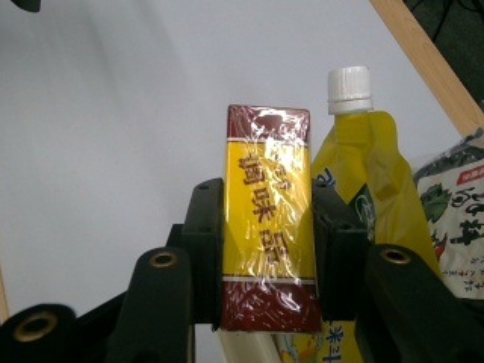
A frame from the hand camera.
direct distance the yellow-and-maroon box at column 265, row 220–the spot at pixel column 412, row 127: 37.3 cm.
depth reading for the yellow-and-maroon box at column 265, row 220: 9.0 cm.
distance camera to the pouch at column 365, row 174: 15.3 cm.
